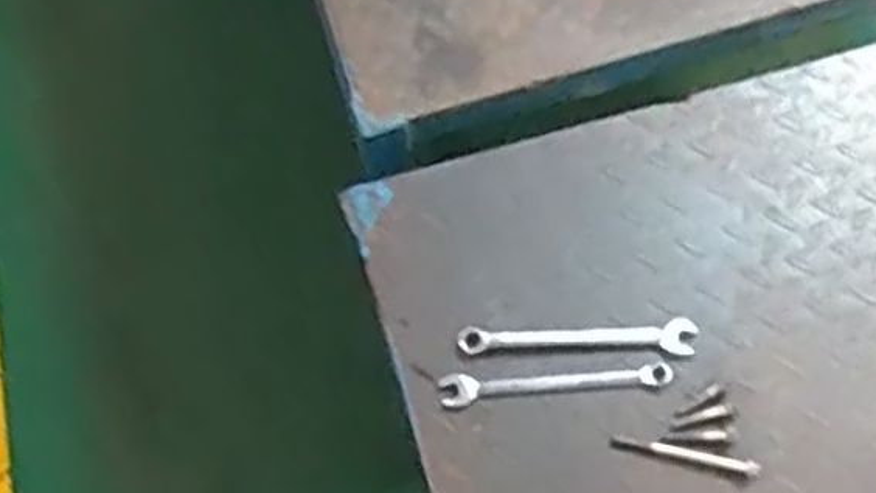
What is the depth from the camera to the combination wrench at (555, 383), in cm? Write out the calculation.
Opposite edges: (436, 392), (674, 379)
Physical span parallel to the image plane ≈ 18.0 cm
Span in pixels = √((674 − 436)² + (392 − 379)²) = 238 px
Focal length ≈ 1070 px
Distance = focal length × physical span / span in pixels = 1070 × 18.0 / 238 = 80.9 cm
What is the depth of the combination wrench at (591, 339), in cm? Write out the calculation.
Opposite edges: (456, 338), (696, 338)
Physical span parallel to the image plane ≈ 18.6 cm
Span in pixels = 696 − 456 = 240 px
Distance = focal length × physical span / span in pixels = 1070 × 18.6 / 240 = 82.9 cm
